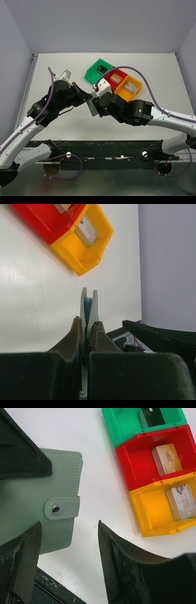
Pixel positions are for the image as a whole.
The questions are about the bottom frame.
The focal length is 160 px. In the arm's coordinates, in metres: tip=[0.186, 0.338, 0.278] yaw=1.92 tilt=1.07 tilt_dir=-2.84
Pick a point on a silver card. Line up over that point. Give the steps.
Silver card: pixel (183, 502)
Where the gripper would land: (68, 529)
Error right in the image ≈ 0.307 m
Error up in the image ≈ 0.079 m
Image right, in the arm's axes = (cos(yaw), sin(yaw)) = (cos(1.92), sin(1.92)) = (-0.342, 0.940)
Image up, in the arm's axes = (-sin(yaw), cos(yaw)) = (-0.940, -0.342)
Move = error right · image right + error up · image up = 0.307 · (-0.342, 0.940) + 0.079 · (-0.940, -0.342) = (-0.179, 0.262) m
New position = tip + move = (0.186, 0.338) + (-0.179, 0.262) = (0.007, 0.600) m
Length of the move = √((-0.179)² + 0.262²) = 0.317 m
Lined up to begin with (within 0.02 m)? 0.317 ≥ 0.02, so no
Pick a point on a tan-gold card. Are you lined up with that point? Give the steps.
Tan-gold card: pixel (167, 458)
Where the gripper would land: (68, 529)
Error right in the image ≈ 0.276 m
Error up in the image ≈ 0.200 m
Image right, in the arm's axes = (cos(yaw), sin(yaw)) = (cos(1.92), sin(1.92)) = (-0.342, 0.940)
Image up, in the arm's axes = (-sin(yaw), cos(yaw)) = (-0.940, -0.342)
Move = error right · image right + error up · image up = 0.276 · (-0.342, 0.940) + 0.200 · (-0.940, -0.342) = (-0.282, 0.191) m
New position = tip + move = (0.186, 0.338) + (-0.282, 0.191) = (-0.096, 0.529) m
Length of the move = √((-0.282)² + 0.191²) = 0.341 m
Lined up (within 0.02 m)? 0.341 ≥ 0.02, so no
